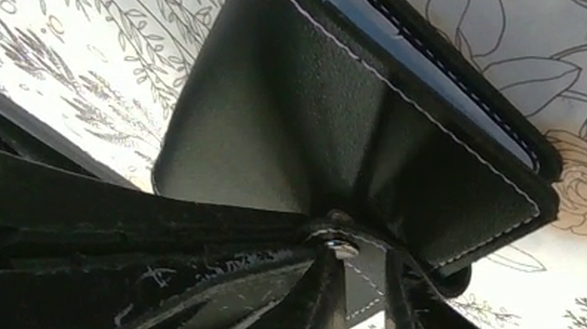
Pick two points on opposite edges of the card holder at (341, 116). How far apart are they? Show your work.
Real size ≈ 7.9 cm
Edges: (206, 40), (554, 195)
Size in the image = sqrt((554 - 206)^2 + (195 - 40)^2) = 381 px
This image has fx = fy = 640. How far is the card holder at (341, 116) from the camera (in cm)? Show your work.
Depth = focal length * real size / size in the image = 640 * 7.9 / 381 = 13.3 cm
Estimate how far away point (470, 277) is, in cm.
16.5
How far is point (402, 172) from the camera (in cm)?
12.7
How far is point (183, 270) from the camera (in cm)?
11.8
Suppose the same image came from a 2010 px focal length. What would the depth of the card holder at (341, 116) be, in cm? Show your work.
Depth = focal length * real size / size in the image = 2010 * 7.9 / 381 = 41.7 cm
